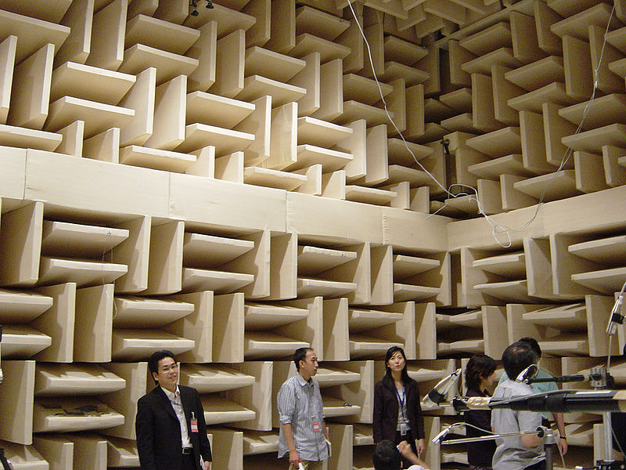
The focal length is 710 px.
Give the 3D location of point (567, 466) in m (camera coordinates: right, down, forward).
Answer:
(1.89, 1.72, 5.25)

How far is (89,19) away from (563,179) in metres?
3.68

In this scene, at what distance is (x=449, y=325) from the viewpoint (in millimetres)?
6395

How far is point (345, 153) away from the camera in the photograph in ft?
19.3

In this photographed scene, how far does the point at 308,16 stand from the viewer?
5957mm

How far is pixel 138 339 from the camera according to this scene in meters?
4.46

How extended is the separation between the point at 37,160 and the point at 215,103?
1371 mm

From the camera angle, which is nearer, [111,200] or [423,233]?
[111,200]

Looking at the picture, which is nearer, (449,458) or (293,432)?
(293,432)

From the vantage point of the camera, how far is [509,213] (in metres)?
5.93

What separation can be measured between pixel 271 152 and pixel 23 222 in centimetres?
202

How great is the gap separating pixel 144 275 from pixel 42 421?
1044 mm

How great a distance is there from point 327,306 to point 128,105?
213cm

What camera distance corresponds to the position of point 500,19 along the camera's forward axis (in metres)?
6.34

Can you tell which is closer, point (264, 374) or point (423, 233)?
point (264, 374)

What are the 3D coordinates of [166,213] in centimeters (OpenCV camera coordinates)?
(-97, -14, 470)

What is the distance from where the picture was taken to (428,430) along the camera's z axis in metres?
5.94

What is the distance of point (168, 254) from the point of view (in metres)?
4.70

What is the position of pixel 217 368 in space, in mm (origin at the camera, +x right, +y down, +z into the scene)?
(-670, 941, 4988)

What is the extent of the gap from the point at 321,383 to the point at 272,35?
9.30ft

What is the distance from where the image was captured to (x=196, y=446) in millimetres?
3926
